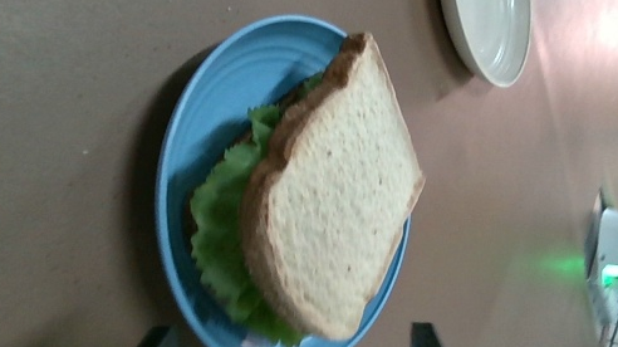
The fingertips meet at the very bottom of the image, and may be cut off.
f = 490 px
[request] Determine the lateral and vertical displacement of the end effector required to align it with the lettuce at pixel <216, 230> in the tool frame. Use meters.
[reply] 0.040 meters left, then 0.024 meters up
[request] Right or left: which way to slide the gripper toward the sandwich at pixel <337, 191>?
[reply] right
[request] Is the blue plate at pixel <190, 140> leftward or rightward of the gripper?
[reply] left
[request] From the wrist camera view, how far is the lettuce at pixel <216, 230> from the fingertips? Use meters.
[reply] 0.078 meters
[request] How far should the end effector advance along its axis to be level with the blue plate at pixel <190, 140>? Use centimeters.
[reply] 7.9 centimeters
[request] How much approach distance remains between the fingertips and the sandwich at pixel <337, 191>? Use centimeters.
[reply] 7.8 centimeters
